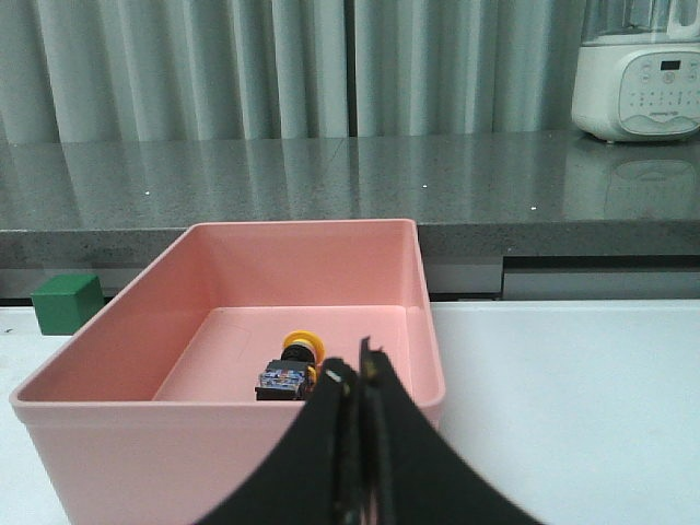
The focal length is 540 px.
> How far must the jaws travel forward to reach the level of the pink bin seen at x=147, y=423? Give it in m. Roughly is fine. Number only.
0.14
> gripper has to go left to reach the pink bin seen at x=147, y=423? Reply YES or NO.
YES.
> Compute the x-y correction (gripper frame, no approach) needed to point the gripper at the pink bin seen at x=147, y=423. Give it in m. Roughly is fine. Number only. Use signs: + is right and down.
(-0.11, 0.12)
